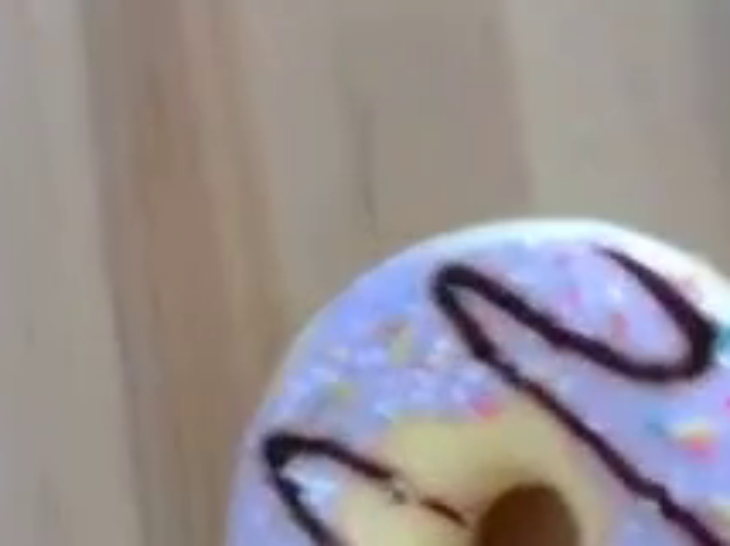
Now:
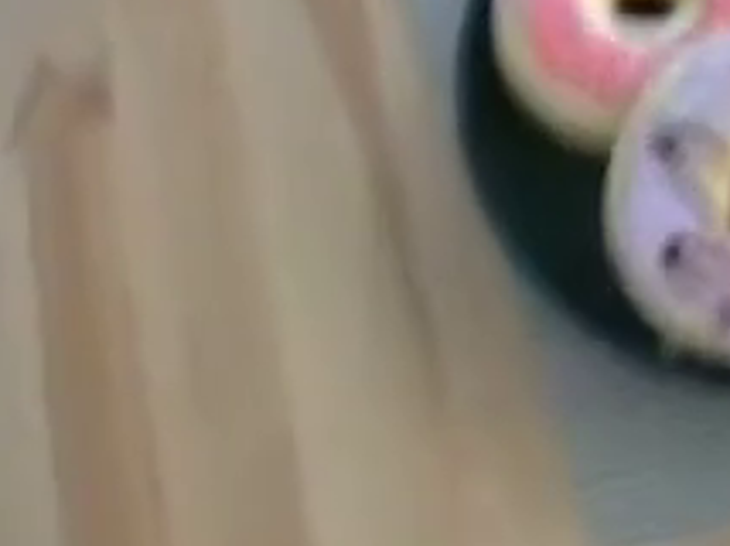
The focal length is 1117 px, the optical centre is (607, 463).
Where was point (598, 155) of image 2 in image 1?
out of view
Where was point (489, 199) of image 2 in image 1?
out of view
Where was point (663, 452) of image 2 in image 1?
out of view
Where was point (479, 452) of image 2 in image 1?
out of view
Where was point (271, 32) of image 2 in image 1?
out of view
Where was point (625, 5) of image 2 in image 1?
out of view
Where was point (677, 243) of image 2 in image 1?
out of view
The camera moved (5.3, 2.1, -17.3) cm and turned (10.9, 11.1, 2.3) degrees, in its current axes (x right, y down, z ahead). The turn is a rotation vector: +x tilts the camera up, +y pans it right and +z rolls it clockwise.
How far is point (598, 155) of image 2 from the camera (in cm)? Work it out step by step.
Same point in image 1: out of view, so can't triangulate
Estimated depth ≈ 31.6 cm
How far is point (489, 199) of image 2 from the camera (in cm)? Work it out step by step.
Same point in image 1: out of view, so can't triangulate
Estimated depth ≈ 31.5 cm
